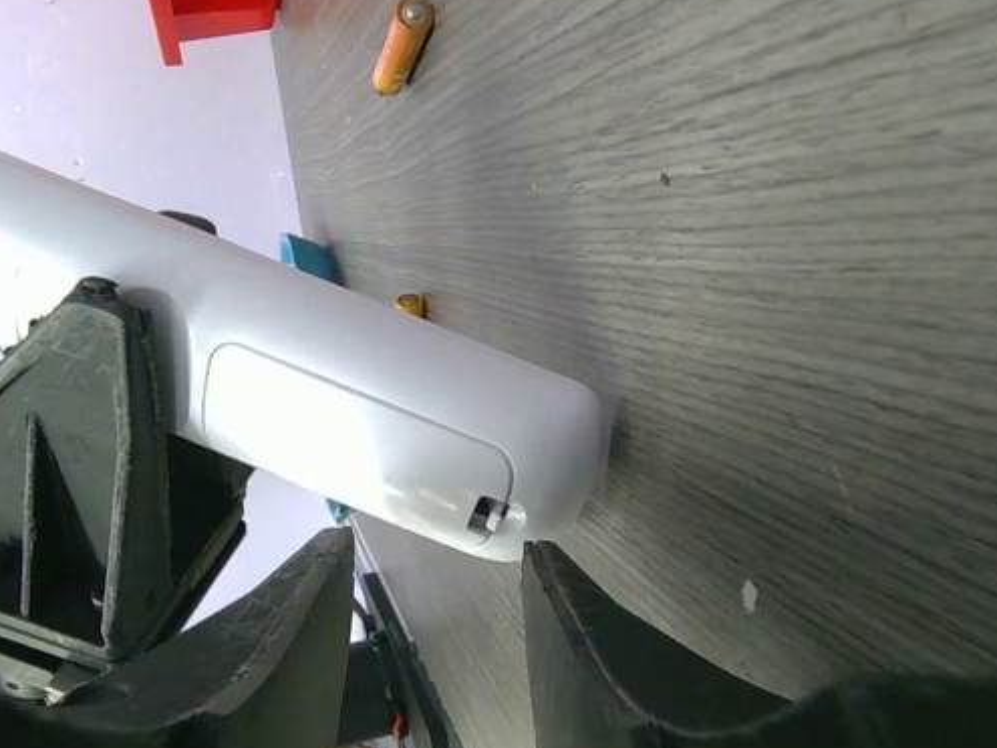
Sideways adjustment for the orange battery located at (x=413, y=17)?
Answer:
7 millimetres to the left.
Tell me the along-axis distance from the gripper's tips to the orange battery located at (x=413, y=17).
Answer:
139 millimetres.
